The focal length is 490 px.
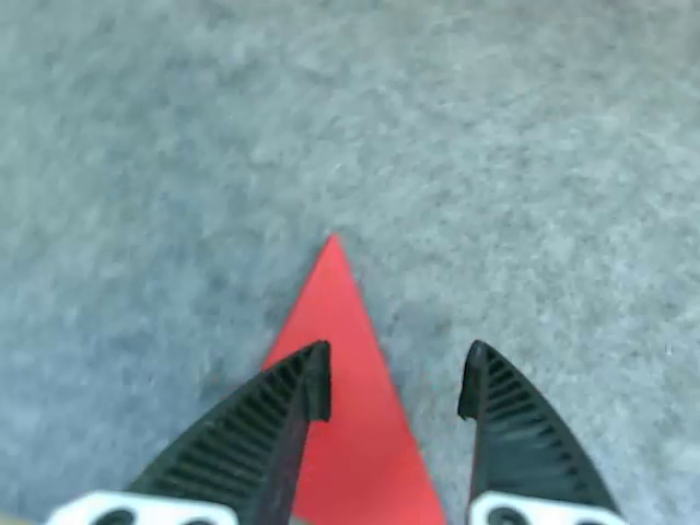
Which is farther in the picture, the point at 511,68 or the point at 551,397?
the point at 511,68

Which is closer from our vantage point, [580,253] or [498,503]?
[498,503]

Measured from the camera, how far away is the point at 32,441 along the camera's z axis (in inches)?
5.11

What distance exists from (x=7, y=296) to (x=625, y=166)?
0.183 meters

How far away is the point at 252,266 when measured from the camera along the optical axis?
0.464 feet

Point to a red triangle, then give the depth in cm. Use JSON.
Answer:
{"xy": [348, 439], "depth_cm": 12.8}

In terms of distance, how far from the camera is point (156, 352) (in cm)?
13.5

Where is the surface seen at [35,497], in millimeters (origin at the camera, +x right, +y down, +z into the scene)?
(-84, 60, 126)

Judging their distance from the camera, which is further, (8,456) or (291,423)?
(8,456)

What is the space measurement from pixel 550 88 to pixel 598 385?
0.091 m

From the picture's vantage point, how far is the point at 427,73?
15.7 cm

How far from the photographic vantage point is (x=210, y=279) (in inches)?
5.53

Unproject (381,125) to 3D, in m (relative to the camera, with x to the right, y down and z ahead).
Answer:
(0.006, -0.043, 0.153)

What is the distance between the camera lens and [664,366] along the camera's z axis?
132mm

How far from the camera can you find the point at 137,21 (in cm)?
16.3

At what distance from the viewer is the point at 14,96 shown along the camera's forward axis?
0.511 feet

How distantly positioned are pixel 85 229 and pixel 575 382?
0.473 ft

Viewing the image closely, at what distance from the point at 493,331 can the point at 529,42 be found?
3.74 inches
